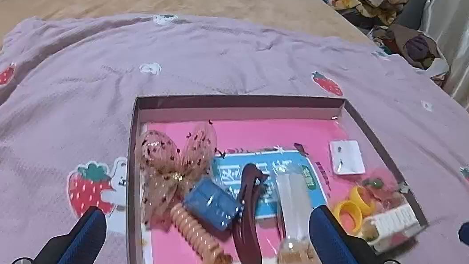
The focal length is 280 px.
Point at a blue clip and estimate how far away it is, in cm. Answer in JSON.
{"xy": [210, 206], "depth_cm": 22.6}
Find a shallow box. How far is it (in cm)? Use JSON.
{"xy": [133, 171], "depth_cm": 24.3}
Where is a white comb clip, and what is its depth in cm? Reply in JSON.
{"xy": [393, 224], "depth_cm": 21.6}
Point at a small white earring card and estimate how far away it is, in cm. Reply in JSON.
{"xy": [346, 157], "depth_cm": 31.2}
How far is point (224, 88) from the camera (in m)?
0.398
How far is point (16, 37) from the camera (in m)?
0.454
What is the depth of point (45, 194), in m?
0.238
